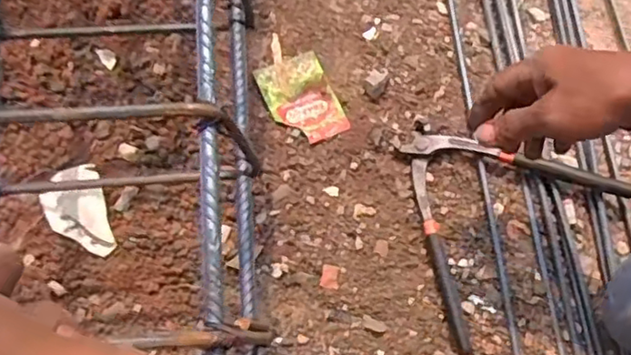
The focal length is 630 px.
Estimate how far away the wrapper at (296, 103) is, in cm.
61.5
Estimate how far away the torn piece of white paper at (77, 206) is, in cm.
57.3
